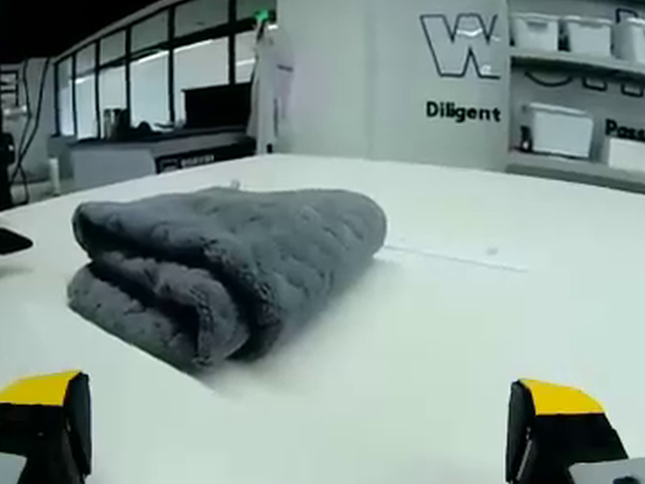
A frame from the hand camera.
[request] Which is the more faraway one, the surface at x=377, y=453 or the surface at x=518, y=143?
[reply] surface at x=518, y=143
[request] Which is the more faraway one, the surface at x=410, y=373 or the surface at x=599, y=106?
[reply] surface at x=599, y=106
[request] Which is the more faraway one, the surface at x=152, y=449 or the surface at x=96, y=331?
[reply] surface at x=96, y=331
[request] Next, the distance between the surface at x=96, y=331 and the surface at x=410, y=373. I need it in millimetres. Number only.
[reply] 193
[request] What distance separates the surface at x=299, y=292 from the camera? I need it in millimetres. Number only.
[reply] 187
